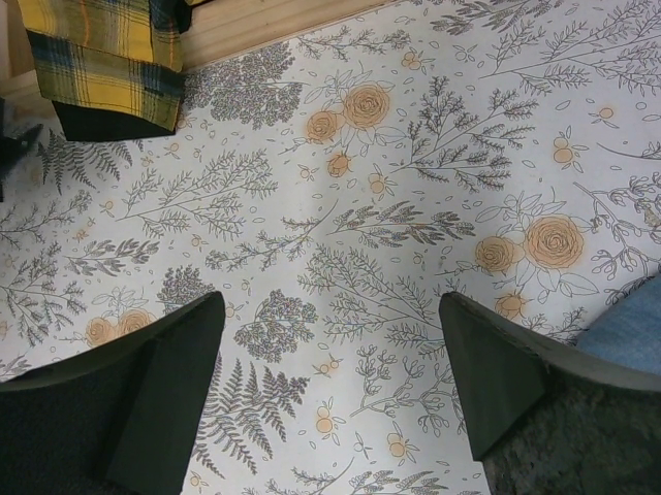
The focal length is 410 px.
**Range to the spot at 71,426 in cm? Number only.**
6.5

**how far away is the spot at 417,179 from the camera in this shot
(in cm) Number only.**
32.1

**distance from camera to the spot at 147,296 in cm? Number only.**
37.0

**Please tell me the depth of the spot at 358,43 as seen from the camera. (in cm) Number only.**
34.9

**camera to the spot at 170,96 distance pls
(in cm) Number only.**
36.0

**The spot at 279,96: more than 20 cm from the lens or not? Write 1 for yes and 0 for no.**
1

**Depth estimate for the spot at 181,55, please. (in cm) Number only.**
33.8

